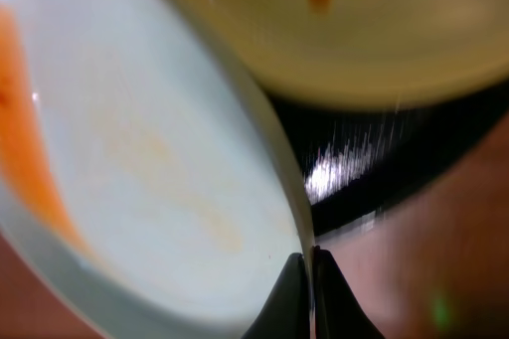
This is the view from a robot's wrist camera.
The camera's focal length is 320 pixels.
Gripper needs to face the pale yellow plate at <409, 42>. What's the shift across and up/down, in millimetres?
41 mm to the right, then 60 mm up

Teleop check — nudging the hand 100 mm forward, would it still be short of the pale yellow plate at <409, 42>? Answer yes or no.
no

